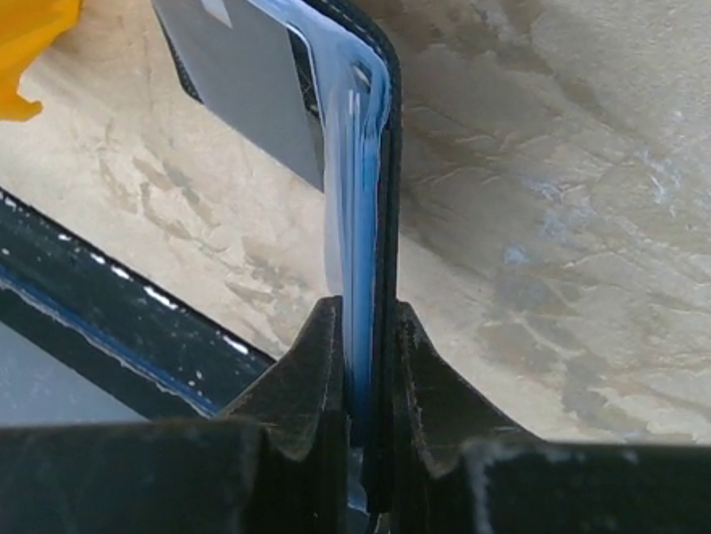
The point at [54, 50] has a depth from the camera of 23.7 cm.
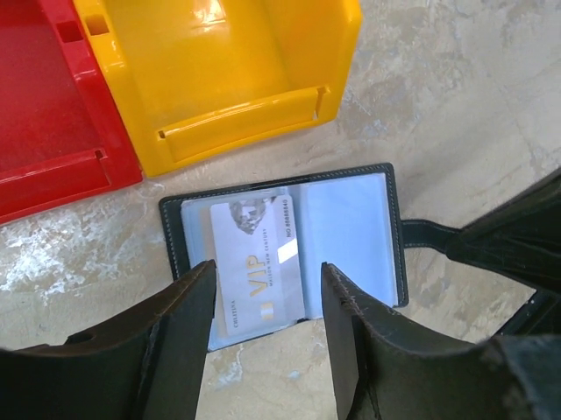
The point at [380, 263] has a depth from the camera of 25.9 cm.
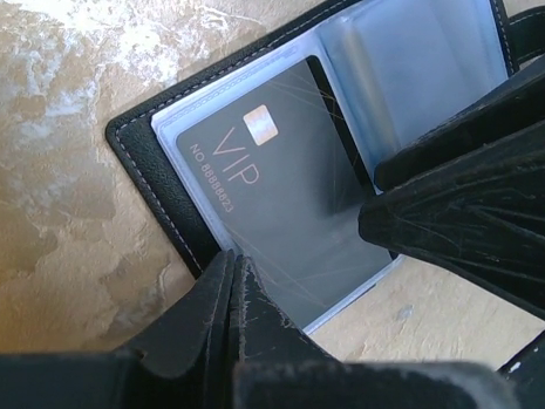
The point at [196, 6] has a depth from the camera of 13.6 cm.
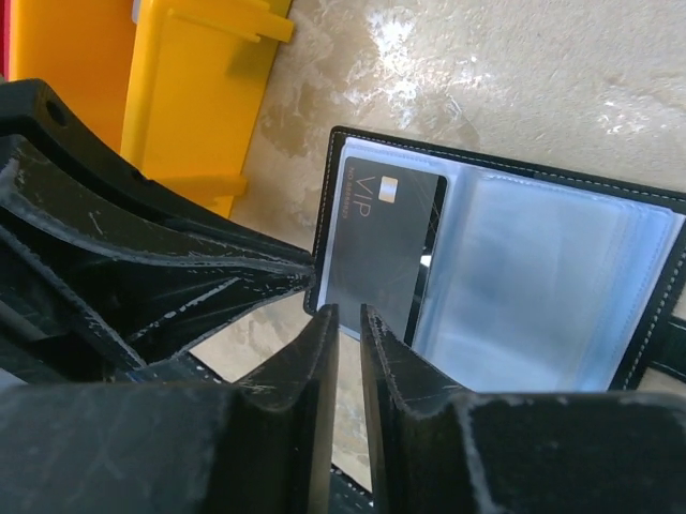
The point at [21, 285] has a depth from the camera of 11.1 cm.
